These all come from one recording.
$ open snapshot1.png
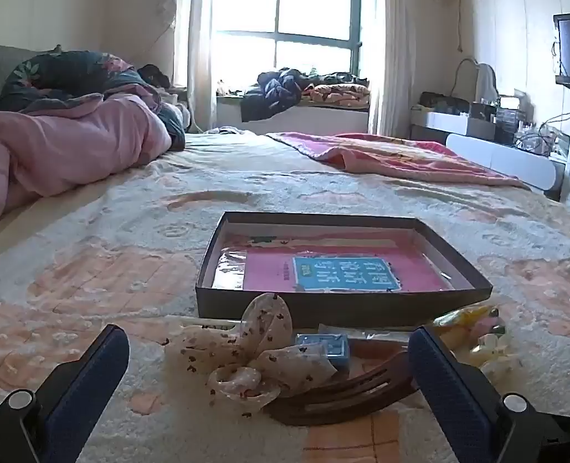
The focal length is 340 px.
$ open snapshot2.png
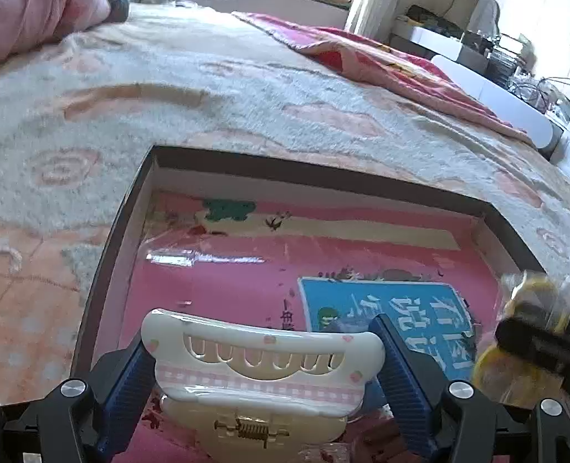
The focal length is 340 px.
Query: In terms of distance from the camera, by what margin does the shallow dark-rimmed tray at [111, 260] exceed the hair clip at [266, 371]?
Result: roughly 0.04m
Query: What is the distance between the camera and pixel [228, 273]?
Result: roughly 0.19m
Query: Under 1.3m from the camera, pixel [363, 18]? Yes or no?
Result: no
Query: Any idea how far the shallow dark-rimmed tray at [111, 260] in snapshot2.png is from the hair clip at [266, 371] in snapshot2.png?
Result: roughly 0.09m
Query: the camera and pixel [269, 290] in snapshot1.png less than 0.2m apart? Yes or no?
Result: no
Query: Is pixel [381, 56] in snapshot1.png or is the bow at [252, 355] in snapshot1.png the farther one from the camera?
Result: pixel [381, 56] in snapshot1.png
